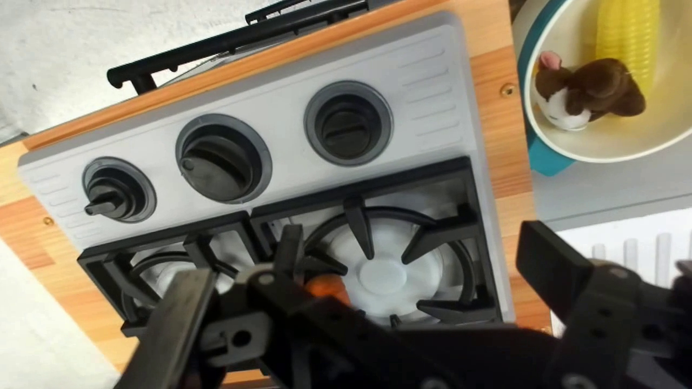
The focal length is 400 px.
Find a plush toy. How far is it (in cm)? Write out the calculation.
Position in the image: (590, 92)
Edges: (586, 125), (593, 61)
Apparent size = √((593 − 586)² + (125 − 61)²) = 64 px
Physical size ≈ 4.0 cm
Distance = focal length × physical size ÷ apparent size = 400 × 4.0 ÷ 64 = 25.0 cm
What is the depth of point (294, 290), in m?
0.106
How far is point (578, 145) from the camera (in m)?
0.259
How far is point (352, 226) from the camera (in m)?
0.234
